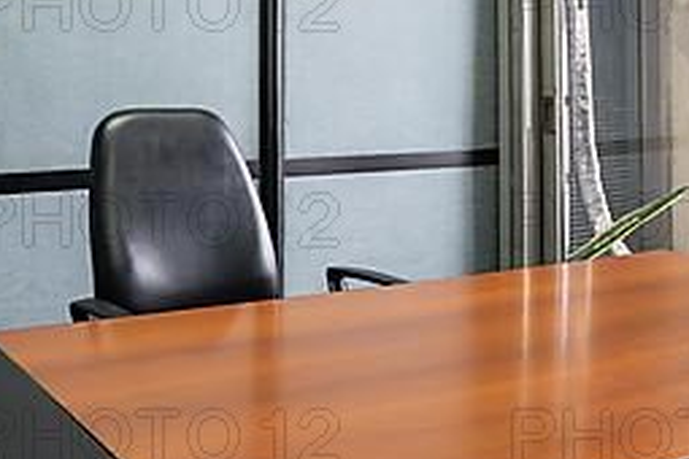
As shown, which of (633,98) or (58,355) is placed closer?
(58,355)

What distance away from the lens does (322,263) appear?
3.70 metres

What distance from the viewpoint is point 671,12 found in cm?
367

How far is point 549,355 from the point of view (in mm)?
1754

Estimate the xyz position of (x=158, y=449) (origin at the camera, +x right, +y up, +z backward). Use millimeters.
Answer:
(-206, -244, -1282)

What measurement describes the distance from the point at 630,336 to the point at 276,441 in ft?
2.51

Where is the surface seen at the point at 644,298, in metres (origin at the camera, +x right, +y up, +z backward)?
(0.54, -0.13, -2.18)

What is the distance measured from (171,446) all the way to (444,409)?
36 centimetres

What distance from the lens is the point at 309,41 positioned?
3.62 metres

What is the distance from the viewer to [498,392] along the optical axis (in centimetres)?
154

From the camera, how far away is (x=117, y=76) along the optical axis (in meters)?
3.28

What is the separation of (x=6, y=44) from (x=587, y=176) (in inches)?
74.0

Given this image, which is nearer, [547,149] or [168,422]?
[168,422]

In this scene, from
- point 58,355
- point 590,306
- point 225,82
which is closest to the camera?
point 58,355

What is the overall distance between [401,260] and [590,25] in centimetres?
96

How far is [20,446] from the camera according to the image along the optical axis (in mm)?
1250

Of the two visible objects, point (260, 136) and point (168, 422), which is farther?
point (260, 136)

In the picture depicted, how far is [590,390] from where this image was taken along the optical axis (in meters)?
1.57

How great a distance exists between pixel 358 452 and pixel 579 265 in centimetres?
128

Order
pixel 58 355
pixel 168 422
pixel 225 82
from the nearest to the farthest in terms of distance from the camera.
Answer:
pixel 168 422, pixel 58 355, pixel 225 82

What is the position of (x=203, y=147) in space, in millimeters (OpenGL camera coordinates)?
(-315, 183, -2631)

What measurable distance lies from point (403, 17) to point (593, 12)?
23.6 inches

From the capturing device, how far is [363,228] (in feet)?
12.4
